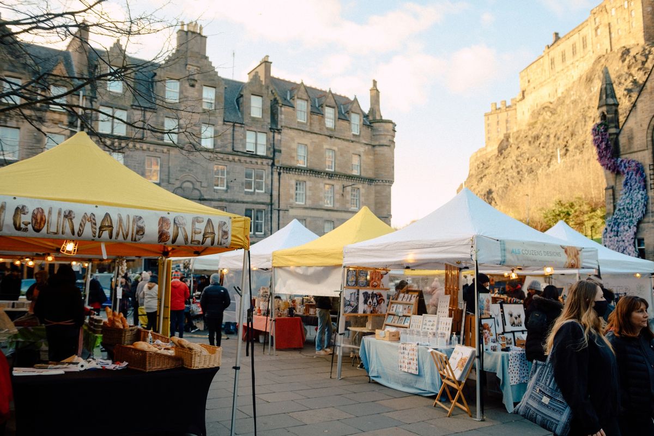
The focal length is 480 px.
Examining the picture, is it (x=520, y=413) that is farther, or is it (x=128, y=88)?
(x=128, y=88)

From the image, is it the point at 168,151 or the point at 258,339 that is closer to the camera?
the point at 258,339

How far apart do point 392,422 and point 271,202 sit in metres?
30.0

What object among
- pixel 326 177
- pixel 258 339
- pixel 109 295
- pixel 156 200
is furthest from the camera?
pixel 326 177

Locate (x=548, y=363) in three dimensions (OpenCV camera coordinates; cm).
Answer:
(167, 110, 358)

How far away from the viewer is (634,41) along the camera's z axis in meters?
61.6

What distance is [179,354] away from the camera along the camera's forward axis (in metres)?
5.29

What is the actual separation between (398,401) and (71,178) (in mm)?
5629

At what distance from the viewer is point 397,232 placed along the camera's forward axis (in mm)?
8680

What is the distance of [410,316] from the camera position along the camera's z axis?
8.72 meters

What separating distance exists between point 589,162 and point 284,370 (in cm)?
5640

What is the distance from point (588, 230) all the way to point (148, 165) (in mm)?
39641

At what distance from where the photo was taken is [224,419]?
6355mm

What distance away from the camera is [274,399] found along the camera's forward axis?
745cm

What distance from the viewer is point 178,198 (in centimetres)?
581

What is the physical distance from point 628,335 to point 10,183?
5.70 meters

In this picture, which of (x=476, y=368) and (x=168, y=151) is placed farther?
(x=168, y=151)

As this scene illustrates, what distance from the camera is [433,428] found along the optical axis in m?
6.22

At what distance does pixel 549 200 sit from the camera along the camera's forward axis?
60.2 metres

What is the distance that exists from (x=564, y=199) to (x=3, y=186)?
58.1 m

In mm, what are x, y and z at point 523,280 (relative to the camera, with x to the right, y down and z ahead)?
(9979, 3170, 24172)

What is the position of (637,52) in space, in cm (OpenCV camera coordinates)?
(3920, -2085, 6000)

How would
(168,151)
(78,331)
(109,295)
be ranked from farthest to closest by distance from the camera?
1. (168,151)
2. (109,295)
3. (78,331)
